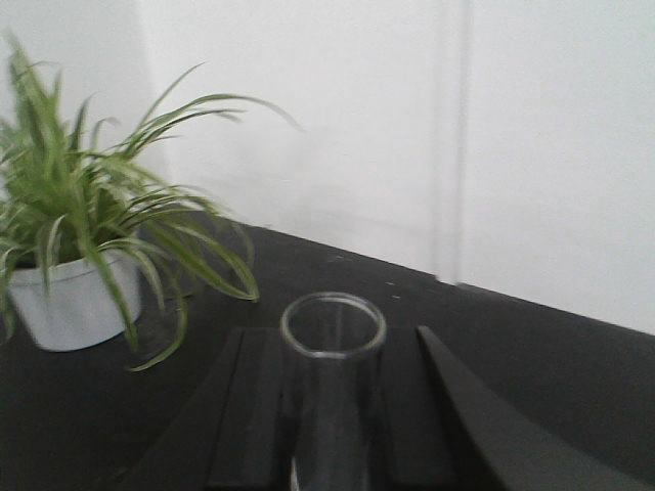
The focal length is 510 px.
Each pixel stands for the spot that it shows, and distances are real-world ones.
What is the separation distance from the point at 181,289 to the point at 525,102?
562 mm

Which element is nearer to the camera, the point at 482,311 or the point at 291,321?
the point at 291,321

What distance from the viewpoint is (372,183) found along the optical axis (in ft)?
2.603

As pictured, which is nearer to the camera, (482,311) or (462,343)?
(462,343)

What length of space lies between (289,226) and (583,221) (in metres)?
0.526

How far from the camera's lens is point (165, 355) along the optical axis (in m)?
0.635

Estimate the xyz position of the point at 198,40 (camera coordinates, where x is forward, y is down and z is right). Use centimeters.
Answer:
(96.2, -36.0, -24.6)

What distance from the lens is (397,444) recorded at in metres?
0.080

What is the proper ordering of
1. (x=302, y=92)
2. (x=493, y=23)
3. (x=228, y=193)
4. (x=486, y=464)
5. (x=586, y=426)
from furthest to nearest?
1. (x=228, y=193)
2. (x=302, y=92)
3. (x=493, y=23)
4. (x=586, y=426)
5. (x=486, y=464)

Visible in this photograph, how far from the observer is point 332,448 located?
0.093 metres

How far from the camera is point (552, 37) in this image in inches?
21.90

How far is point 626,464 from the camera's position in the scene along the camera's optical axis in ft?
1.423

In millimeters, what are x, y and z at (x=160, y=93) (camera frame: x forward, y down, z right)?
(1109, -298, -366)

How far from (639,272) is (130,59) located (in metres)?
0.994

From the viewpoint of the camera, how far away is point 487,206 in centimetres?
67.6

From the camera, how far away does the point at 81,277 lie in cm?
63.0

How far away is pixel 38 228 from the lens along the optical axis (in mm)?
595

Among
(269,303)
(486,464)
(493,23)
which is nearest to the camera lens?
(486,464)

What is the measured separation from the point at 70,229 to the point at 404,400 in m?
0.617

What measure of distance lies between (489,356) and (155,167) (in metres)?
0.859

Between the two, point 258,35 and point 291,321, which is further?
point 258,35

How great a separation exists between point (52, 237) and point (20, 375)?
242mm

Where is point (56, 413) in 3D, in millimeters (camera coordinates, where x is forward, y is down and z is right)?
(558, 202, -297)
